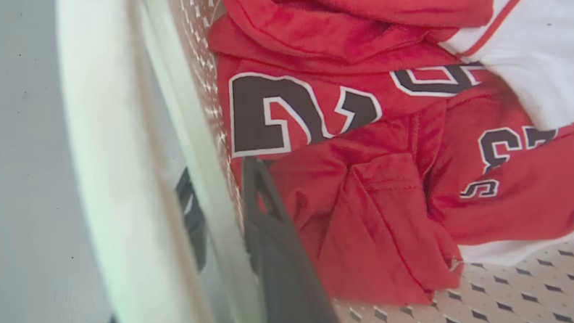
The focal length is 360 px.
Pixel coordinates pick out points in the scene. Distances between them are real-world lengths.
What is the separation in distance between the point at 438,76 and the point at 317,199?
9.8 centimetres

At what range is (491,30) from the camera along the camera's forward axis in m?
0.208

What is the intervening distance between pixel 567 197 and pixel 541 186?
0.018m

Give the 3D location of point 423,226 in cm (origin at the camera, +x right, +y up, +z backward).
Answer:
(7.6, -3.6, -21.3)

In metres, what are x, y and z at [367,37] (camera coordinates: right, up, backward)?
(0.045, 0.069, -0.203)

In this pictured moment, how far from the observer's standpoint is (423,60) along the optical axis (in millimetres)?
212

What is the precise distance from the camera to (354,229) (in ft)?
0.713

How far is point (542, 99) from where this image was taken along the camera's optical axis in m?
0.214

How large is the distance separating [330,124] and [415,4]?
7.7 cm

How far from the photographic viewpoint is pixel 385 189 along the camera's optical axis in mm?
217

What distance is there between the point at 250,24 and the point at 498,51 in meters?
0.141

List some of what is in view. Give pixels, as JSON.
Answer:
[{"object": "white handle", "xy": [98, 114]}]

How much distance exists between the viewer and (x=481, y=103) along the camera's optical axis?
0.228 m

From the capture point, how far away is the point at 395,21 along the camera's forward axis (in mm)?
198

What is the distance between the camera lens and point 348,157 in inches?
8.62
